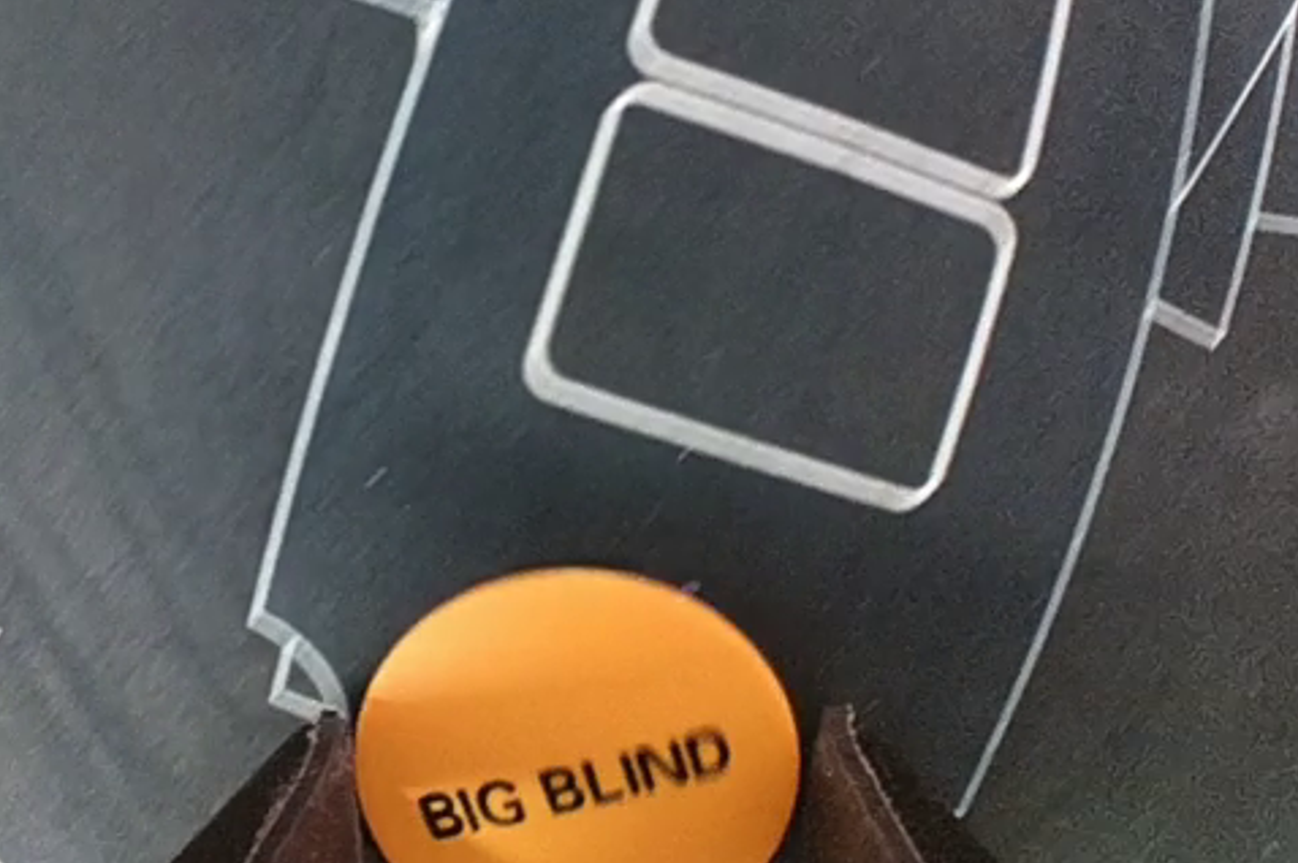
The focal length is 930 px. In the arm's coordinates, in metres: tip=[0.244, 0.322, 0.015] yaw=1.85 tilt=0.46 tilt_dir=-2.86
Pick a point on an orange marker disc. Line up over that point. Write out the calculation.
Orange marker disc: at (579, 744)
Spot straight below the gripper: (584, 772)
Error right in the image ≈ 0.000 m
Error up in the image ≈ 0.006 m
Image right, in the arm's axes = (cos(yaw), sin(yaw)) = (cos(1.85), sin(1.85)) = (-0.276, 0.961)
Image up, in the arm's axes = (-sin(yaw), cos(yaw)) = (-0.961, -0.276)
Move = error right × image right + error up × image up = 0.000 × (-0.276, 0.961) + 0.006 × (-0.961, -0.276) = (-0.006, -0.002) m
Target = tip + move = (0.244, 0.322) + (-0.006, -0.002) = (0.238, 0.320) m
Length of the move = √((-0.006)² + (-0.002)²) = 0.006 m
Lined up to begin with (within 0.02 m)? 0.006 < 0.02, so yes
